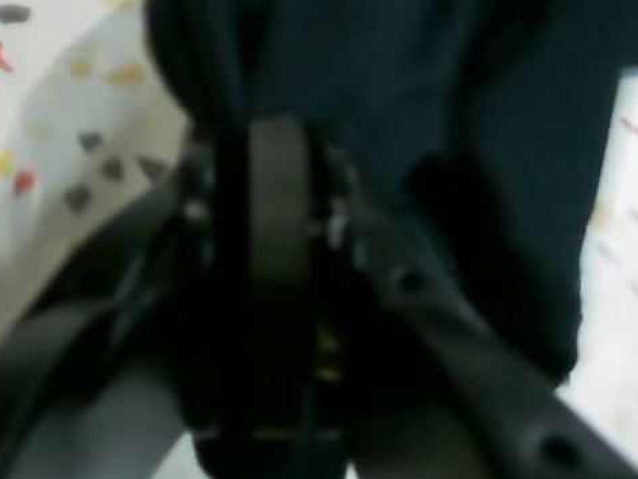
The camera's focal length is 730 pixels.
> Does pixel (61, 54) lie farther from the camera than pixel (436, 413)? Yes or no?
Yes.
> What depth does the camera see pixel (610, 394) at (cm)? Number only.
25.0
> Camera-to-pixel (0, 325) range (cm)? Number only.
19.7
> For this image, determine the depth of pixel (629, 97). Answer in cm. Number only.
28.3
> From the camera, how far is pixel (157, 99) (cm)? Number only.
22.6
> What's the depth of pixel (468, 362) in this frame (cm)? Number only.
7.6
